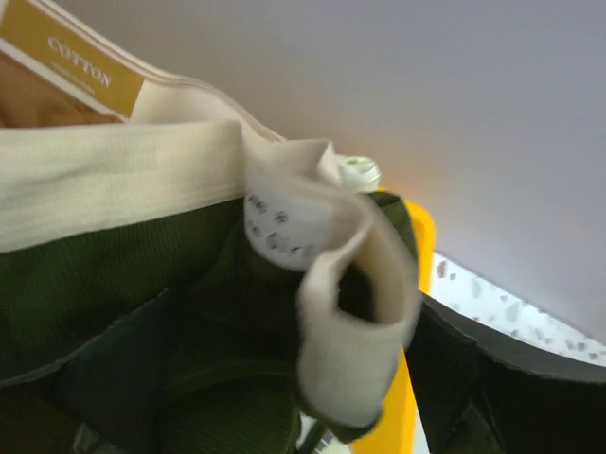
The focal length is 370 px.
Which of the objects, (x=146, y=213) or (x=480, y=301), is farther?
(x=480, y=301)

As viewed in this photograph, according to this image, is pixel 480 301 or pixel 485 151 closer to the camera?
pixel 485 151

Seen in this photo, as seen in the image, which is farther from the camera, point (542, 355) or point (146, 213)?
point (146, 213)

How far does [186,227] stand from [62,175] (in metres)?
0.046

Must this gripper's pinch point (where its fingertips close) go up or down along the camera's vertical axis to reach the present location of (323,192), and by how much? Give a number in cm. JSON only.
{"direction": "up", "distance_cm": 3.7}

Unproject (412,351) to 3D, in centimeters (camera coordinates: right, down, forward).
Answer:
(3.6, 4.2, 12.8)

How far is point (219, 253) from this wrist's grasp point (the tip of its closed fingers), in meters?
0.035

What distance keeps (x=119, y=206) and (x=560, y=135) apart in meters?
0.238

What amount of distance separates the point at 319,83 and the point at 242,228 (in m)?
0.120

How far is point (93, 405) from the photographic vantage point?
8.6 centimetres

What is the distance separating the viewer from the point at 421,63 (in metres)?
0.196

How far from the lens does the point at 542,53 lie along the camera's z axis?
0.569ft

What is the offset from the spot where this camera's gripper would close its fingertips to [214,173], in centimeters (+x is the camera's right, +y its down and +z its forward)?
(-3.1, -4.8, 0.6)

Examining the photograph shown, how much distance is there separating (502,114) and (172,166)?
0.185 m

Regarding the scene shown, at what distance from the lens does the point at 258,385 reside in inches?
5.56

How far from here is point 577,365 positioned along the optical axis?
0.070m

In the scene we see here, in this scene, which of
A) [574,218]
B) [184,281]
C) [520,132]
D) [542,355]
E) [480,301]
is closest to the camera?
[542,355]

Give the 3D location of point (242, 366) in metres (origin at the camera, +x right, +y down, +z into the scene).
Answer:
(-0.025, 0.051, 0.138)

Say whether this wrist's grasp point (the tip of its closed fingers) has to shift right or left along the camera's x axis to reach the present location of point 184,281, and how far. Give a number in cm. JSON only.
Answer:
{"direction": "left", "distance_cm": 4.3}

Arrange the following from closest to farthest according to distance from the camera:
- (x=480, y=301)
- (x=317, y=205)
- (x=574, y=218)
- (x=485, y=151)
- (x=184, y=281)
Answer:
1. (x=317, y=205)
2. (x=184, y=281)
3. (x=485, y=151)
4. (x=574, y=218)
5. (x=480, y=301)

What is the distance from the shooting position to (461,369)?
8.9 cm

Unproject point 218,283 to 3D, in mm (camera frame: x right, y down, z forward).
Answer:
(-38, 22, 154)

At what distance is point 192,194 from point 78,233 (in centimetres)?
4.4

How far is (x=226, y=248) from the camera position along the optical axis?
157 millimetres

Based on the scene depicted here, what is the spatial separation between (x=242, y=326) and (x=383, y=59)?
0.514 ft

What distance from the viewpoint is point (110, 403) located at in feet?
0.304

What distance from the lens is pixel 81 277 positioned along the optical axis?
0.437 feet
